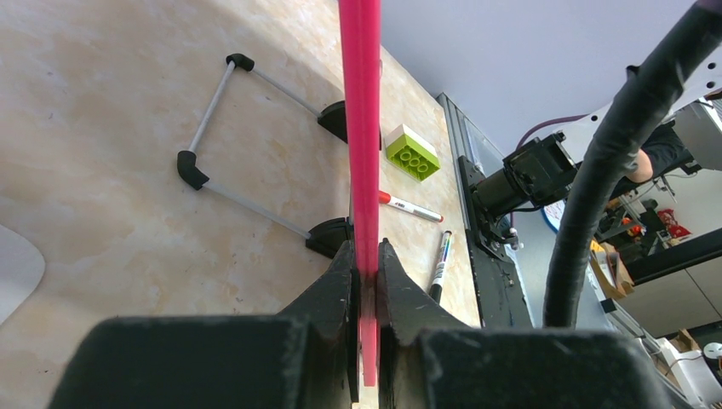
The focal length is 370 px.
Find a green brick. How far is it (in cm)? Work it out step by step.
Location: (413, 154)
Edge pixels: (387, 135), (434, 172)
Size in the image = √((434 − 387)² + (172 − 135)²) = 60 px
True size ≈ 7.6 cm
Depth = focal length × true size / size in the image = 370 × 7.6 / 60 = 46.9 cm
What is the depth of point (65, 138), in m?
0.188
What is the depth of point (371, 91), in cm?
6.9
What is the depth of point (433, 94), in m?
0.789
